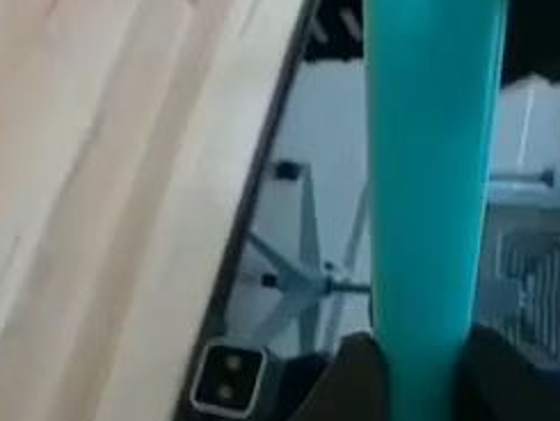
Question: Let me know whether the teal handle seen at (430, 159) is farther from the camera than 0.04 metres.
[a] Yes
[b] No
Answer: [a]

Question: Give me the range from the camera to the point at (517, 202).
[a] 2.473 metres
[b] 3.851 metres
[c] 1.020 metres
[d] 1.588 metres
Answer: [d]

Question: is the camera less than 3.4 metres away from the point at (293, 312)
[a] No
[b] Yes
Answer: [b]

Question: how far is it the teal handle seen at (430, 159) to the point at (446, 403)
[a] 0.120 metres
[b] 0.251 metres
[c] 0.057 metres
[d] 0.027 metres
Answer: [d]

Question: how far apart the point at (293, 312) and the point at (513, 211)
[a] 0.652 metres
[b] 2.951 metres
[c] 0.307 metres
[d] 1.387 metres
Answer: [a]

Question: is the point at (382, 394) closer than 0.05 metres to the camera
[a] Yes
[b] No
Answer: [b]

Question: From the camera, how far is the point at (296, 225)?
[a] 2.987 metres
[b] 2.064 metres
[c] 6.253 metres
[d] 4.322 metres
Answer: [b]

